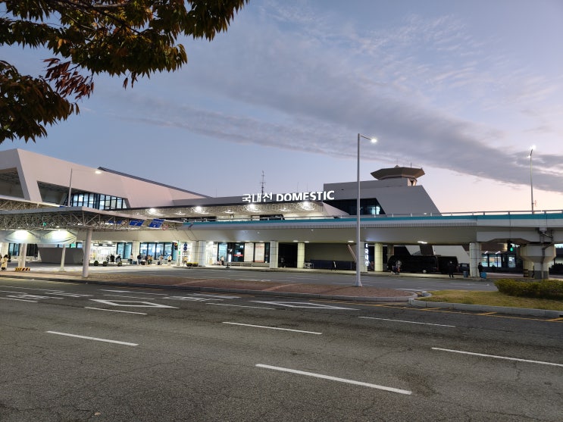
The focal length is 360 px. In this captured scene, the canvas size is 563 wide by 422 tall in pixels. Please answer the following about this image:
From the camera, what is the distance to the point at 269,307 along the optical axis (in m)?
14.8

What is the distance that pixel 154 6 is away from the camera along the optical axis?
5.02 meters

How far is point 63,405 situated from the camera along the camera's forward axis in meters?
4.80

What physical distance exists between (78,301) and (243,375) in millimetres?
12684

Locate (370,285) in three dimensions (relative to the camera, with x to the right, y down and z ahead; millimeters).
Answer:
(6838, 5679, 27672)

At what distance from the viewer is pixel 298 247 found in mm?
56031

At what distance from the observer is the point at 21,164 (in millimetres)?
53094

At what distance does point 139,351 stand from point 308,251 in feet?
195

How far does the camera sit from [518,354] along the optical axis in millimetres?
7867

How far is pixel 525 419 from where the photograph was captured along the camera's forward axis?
15.0 ft

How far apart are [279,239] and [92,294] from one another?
35844mm

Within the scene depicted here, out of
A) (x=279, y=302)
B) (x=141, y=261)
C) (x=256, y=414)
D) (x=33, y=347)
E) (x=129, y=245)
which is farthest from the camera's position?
(x=129, y=245)

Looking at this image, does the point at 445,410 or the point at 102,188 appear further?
the point at 102,188

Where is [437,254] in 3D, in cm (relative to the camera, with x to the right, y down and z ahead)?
(2551, 718, 5912)

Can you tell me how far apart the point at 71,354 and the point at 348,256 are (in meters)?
57.3

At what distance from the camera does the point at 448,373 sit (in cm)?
640

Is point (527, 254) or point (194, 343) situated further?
point (527, 254)

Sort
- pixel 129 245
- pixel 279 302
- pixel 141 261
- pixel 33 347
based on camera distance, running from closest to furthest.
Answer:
pixel 33 347
pixel 279 302
pixel 141 261
pixel 129 245

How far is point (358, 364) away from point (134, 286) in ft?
67.6

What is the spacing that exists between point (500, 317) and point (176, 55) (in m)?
13.8

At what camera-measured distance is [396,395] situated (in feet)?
17.4

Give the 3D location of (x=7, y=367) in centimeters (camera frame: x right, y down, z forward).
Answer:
(-484, 277, 640)

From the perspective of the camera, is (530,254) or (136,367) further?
(530,254)
